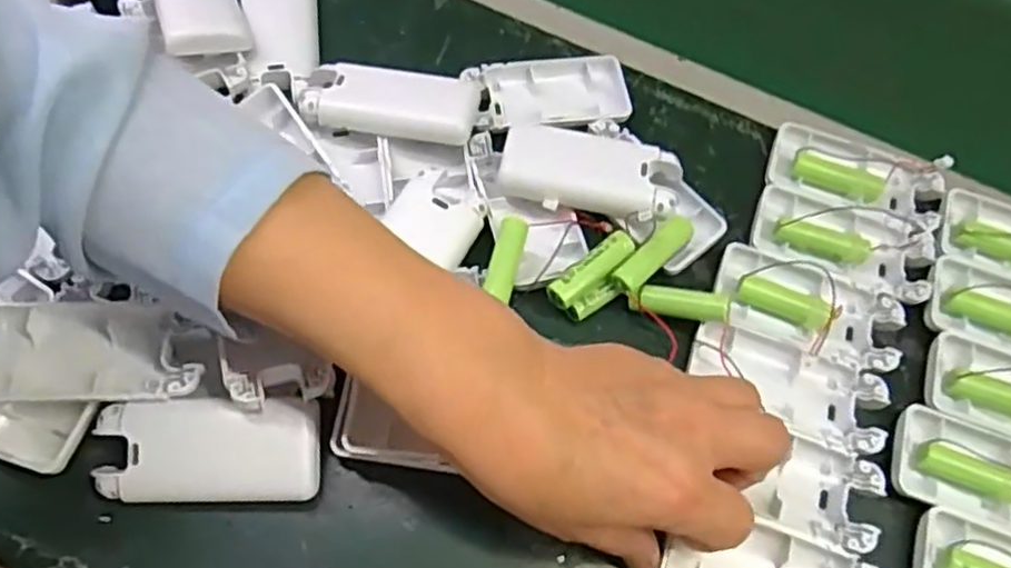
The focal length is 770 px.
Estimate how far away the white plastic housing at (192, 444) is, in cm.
33.4
